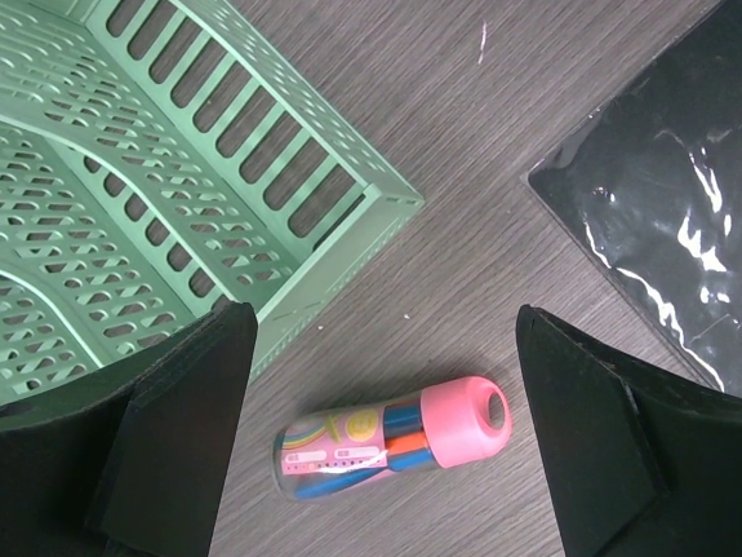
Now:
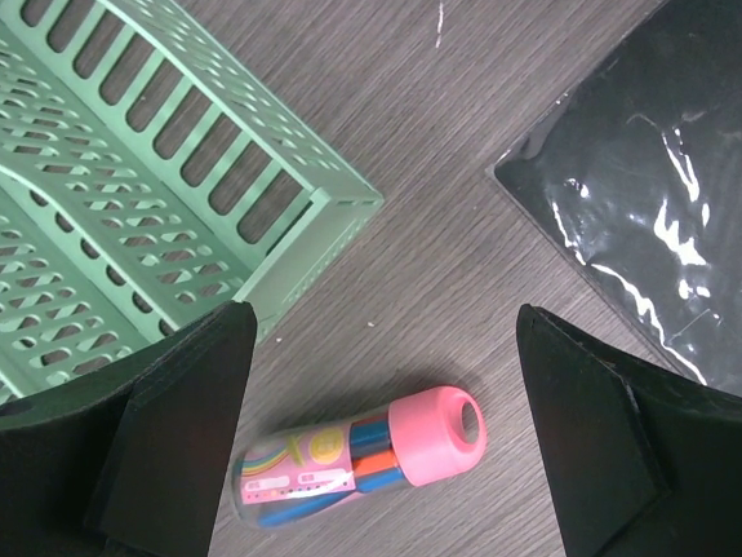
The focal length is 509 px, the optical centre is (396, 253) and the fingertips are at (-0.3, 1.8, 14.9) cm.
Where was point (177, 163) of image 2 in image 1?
[237, 161]
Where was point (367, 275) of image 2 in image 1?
[405, 271]
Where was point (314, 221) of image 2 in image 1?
[363, 215]
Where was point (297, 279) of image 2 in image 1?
[341, 272]
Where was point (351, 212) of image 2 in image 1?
[395, 210]
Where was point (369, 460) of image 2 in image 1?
[401, 440]
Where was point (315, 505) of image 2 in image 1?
[349, 480]
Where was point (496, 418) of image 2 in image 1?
[521, 409]
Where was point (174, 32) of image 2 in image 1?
[244, 43]
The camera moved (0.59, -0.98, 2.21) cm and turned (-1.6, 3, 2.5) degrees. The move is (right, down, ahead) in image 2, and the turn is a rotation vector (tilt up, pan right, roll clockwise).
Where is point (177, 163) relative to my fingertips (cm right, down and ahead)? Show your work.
Match in image 1: (237, 161)
Lens distortion: small
Without the rotation = (237, 161) rotated by (1.6, -3, -2.5) degrees = (202, 152)
Parallax in x = 202 - 177 = 25 px
Pixels from centre = 202 - 396 = -194 px
Depth = (focal length * move right - pixels from centre * move ahead) / parallax = (509 * 0.59 - (-194) * 2.21) / 25 = (300.31 - (-428.74)) / 25 = 729.05 / 25 = 29.2 cm
Right of the camera = (x - centre x) * depth / focal length = (177 - 396) * 29.2 / 509 = -12.6 cm
Down from the camera = (y - centre y) * depth / focal length = (163 - 253) * 29.2 / 509 = -5.2 cm
Offset = (right, down, depth) - fingertips = (-12.6, -5.2, 29.2) - (-0.3, 1.8, 14.9) = (-12.3, -7.0, 14.3) cm
Is that point where the fingertips would close? no
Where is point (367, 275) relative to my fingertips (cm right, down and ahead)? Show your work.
Match in image 1: (405, 271)
Lens distortion: small
Without the rotation = (405, 271) rotated by (1.6, -3, -2.5) degrees = (379, 257)
Parallax in y = 257 - 275 = -18 px
Pixels from centre = 257 - 253 = 4 px
Depth = (focal length * move down - pixels from centre * move ahead) / parallax = (509 * (-0.98) - 4 * 2.21) / (-18) = (-498.82 - 8.84) / (-18) = -507.66 / (-18) = 28.2 cm
Right of the camera = (x - centre x) * depth / focal length = (367 - 396) * 28.2 / 509 = -1.6 cm
Down from the camera = (y - centre y) * depth / focal length = (275 - 253) * 28.2 / 509 = 1.2 cm
Offset = (right, down, depth) - fingertips = (-1.6, 1.2, 28.2) - (-0.3, 1.8, 14.9) = (-1.3, -0.6, 13.3) cm
Is that point where the fingertips would close? no
